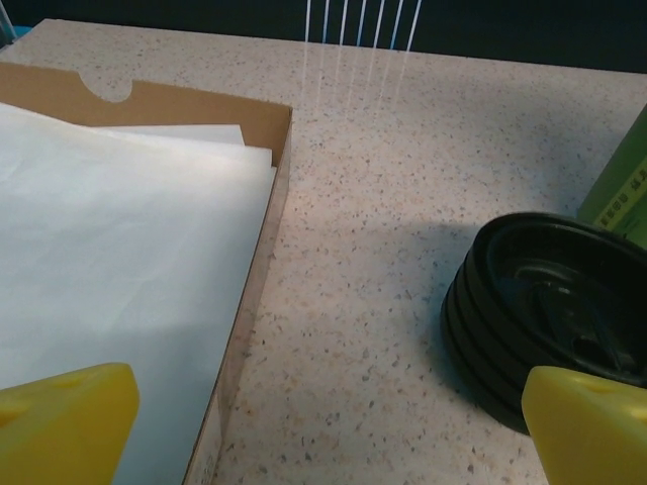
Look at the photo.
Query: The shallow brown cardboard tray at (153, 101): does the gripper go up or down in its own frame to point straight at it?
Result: Up.
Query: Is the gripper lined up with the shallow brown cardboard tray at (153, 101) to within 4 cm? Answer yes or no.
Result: No.
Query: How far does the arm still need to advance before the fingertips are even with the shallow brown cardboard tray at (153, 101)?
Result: About 0.158 m.
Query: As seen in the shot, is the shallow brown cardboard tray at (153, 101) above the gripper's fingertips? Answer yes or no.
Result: Yes.
